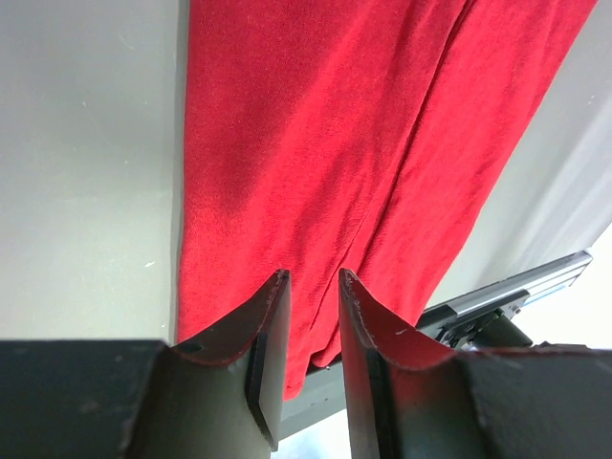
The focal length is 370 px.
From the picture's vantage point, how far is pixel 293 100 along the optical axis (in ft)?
0.531

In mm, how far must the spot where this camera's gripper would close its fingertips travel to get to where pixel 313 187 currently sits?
70

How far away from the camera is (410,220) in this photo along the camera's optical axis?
0.274 metres

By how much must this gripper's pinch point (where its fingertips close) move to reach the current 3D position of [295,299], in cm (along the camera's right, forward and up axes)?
(-1.2, 10.8, -2.9)

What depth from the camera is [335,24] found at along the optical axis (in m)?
0.149

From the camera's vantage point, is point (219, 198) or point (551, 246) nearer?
point (219, 198)

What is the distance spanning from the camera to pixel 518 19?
0.666ft

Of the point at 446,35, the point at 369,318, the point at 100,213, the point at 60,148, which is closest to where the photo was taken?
the point at 369,318

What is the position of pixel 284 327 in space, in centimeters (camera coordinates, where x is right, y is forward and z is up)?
(-0.9, 12.4, -3.2)

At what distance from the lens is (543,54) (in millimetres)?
231

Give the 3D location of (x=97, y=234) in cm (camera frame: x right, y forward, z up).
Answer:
(-9.3, 16.1, -0.2)

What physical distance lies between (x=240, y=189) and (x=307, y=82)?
57mm

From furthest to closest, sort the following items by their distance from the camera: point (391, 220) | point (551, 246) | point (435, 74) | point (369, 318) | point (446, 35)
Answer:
1. point (551, 246)
2. point (391, 220)
3. point (435, 74)
4. point (446, 35)
5. point (369, 318)

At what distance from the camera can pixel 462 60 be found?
20.1 cm

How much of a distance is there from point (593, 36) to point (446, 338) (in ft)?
1.170

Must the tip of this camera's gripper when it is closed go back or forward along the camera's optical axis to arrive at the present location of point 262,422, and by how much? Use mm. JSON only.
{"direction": "back", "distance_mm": 70}

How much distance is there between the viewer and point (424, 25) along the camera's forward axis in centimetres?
16.9

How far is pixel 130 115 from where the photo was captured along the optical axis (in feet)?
0.453

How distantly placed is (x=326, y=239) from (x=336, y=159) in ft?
0.184

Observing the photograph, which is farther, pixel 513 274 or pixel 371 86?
pixel 513 274

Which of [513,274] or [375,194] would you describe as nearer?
[375,194]

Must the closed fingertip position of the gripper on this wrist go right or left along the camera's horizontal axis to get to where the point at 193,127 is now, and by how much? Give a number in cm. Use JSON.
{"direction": "left", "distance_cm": 4.8}

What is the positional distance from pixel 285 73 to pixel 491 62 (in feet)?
0.444

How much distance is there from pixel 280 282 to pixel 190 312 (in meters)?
0.110

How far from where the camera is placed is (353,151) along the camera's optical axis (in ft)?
0.657

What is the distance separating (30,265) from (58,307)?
2.9 centimetres

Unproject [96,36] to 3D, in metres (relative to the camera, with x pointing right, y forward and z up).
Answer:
(-0.069, 0.118, 0.062)
